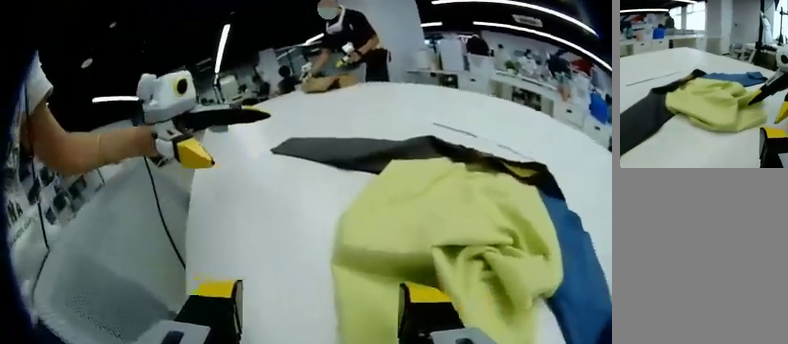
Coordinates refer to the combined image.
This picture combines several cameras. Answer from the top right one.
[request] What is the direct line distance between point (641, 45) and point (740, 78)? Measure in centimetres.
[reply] The distance is about 216.7 cm.
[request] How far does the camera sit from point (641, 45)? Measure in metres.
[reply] Depth: 2.054 m.
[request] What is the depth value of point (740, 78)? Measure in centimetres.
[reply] The depth is 54.7 cm.
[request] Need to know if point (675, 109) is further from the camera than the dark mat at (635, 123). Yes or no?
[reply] yes
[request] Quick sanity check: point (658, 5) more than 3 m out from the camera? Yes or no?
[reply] yes
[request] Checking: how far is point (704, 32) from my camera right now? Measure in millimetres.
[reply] Point (704, 32) sits about 4543 mm away.
